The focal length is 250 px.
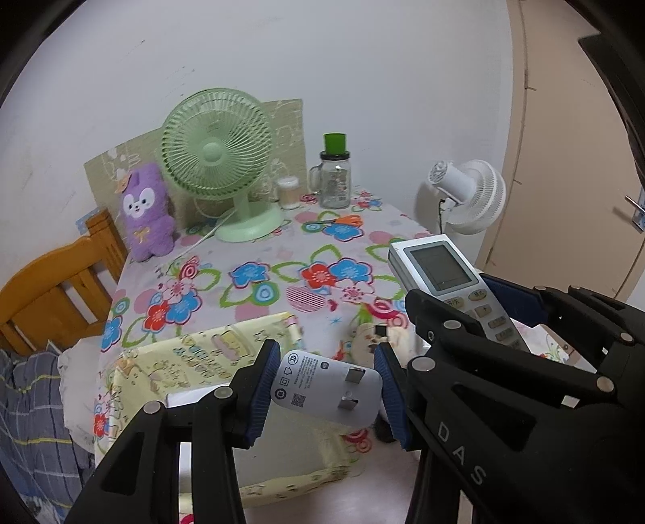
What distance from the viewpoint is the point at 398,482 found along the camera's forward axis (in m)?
0.177

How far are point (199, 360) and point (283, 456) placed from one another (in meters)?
0.123

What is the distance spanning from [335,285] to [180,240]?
1.353 feet

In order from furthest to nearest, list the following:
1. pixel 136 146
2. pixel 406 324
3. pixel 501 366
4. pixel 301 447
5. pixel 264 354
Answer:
1. pixel 136 146
2. pixel 406 324
3. pixel 301 447
4. pixel 264 354
5. pixel 501 366

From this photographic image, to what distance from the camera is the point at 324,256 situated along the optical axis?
450 millimetres

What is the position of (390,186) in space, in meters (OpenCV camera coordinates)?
(0.225, -0.328, 0.794)

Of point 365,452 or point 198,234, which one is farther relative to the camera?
point 198,234

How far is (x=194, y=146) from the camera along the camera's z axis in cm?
32.4

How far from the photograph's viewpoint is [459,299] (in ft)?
0.381

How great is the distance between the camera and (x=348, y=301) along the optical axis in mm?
363

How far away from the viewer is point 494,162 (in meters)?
0.912

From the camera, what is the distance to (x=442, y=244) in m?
0.146

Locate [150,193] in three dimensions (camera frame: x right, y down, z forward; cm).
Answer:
(-38.9, -19.7, 43.0)

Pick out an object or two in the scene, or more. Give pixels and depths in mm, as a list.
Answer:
- white plug-in charger [329, 390]: 98 mm
- yellow fabric bin [194, 363]: 217 mm

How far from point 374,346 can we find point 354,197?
0.474 m

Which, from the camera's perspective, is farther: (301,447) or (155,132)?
(155,132)

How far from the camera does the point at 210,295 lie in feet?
1.259

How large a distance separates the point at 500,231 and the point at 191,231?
4.630ft
